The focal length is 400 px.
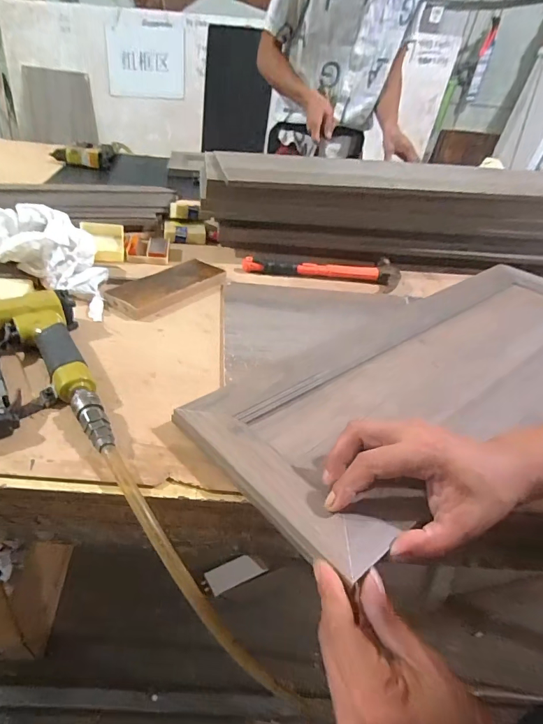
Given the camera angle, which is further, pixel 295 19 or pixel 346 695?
pixel 295 19

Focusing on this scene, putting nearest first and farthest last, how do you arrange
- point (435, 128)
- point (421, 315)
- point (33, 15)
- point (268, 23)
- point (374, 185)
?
point (421, 315)
point (374, 185)
point (268, 23)
point (33, 15)
point (435, 128)

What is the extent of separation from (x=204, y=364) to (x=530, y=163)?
2.523 m

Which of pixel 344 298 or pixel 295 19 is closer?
pixel 344 298

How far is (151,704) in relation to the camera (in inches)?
29.57

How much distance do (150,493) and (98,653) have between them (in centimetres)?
83.1

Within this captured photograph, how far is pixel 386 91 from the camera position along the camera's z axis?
1.358 meters

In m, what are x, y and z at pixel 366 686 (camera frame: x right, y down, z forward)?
(0.047, 0.171, 0.201)

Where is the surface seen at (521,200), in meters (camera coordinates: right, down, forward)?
(0.373, -0.238, 0.750)

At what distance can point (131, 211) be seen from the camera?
0.718 meters

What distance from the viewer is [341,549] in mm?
267

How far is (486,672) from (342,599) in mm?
1103

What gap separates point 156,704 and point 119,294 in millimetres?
858

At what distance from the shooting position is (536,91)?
93.69 inches

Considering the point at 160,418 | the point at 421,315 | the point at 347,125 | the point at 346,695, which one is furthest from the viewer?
the point at 347,125

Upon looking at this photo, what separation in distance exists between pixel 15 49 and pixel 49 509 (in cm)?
252.4

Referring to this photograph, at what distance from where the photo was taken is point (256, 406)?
0.372 meters

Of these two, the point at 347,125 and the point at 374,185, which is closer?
the point at 374,185

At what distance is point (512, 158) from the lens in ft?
7.768

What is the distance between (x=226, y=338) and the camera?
1.618 ft

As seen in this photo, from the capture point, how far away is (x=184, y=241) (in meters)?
0.729

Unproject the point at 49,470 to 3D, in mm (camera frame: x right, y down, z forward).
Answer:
(-182, 90, 293)

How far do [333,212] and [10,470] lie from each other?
1.972 ft
